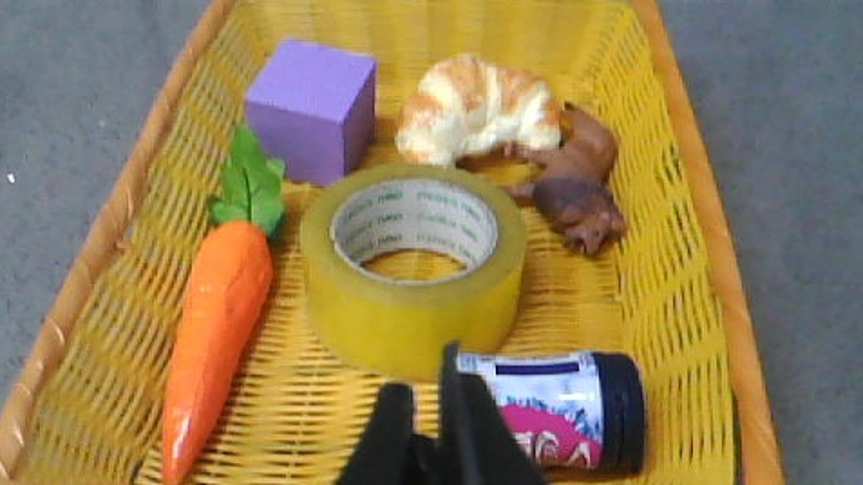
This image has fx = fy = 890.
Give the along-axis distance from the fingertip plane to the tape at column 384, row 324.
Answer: 25.6 centimetres
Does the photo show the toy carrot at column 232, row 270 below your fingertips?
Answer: No
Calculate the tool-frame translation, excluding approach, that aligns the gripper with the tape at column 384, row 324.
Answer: Left by 2.0 centimetres; down by 11.9 centimetres
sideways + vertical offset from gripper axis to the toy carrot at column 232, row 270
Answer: Left by 9.6 centimetres; down by 11.2 centimetres
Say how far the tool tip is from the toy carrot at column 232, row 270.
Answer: 33.3 centimetres
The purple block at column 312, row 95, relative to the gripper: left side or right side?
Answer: Left
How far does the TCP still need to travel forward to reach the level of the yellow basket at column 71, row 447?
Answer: 20.2 centimetres
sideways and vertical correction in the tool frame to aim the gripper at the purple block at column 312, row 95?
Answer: Left by 6.5 centimetres; down by 4.7 centimetres
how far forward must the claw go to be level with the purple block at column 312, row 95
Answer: 39.2 centimetres
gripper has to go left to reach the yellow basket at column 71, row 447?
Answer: Yes
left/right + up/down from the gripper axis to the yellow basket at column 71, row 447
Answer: Left by 14.3 centimetres; down by 14.5 centimetres
